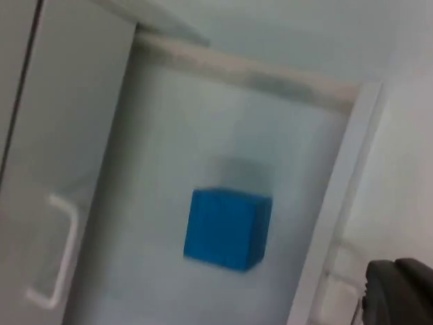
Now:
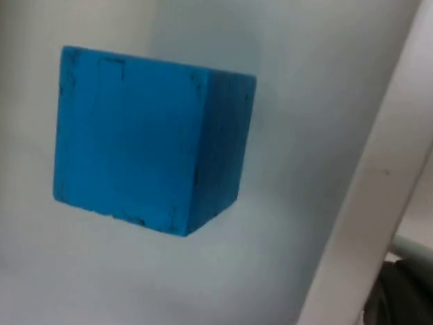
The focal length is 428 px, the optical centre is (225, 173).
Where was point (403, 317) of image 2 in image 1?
on the gripper
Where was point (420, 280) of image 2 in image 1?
on the gripper
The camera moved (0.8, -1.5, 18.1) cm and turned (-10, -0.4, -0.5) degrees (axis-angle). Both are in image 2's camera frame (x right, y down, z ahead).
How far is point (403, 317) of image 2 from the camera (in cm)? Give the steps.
Same point in image 1: it moves with the camera, so can't triangulate
Depth ~ 8.8 cm
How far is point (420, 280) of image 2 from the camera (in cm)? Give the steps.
Same point in image 1: it moves with the camera, so can't triangulate
Depth ~ 10.3 cm
